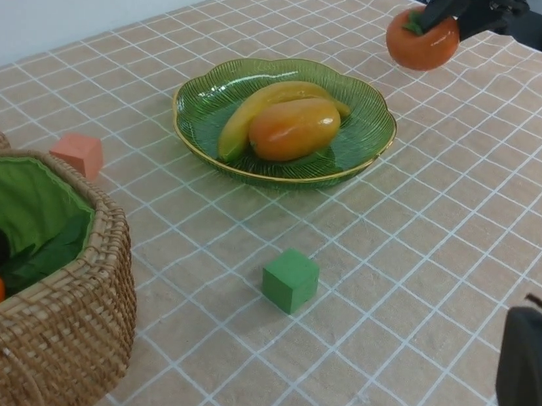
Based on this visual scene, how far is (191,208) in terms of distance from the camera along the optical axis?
0.606 m

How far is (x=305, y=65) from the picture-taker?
0.750 m

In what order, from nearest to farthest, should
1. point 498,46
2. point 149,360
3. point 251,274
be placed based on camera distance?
point 149,360 < point 251,274 < point 498,46

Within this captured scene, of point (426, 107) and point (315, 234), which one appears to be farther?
point (426, 107)

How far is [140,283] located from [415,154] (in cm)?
37.1

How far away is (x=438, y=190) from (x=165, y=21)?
0.523 m

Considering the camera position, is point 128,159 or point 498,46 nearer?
point 128,159

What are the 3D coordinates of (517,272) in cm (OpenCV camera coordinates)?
(24.1, 6.8, 56.7)

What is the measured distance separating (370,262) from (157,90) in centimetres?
38.0

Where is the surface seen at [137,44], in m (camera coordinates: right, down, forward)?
(-0.191, -0.227, 0.867)

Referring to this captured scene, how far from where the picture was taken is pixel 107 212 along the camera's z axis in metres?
0.412

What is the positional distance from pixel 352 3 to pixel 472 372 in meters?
0.776

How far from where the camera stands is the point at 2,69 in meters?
0.785

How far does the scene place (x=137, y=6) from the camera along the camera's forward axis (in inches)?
35.38

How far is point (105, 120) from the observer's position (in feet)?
2.342

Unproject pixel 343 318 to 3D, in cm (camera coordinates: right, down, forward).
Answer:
(6.3, 10.0, 51.0)

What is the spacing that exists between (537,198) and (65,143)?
1.688 ft

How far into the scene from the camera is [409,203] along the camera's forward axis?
0.641 metres

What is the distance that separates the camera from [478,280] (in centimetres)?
55.7

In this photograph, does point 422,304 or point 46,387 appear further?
point 422,304

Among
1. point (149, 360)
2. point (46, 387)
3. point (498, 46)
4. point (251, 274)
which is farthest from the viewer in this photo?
point (498, 46)

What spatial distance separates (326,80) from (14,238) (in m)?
0.417

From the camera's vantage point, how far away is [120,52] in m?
0.845
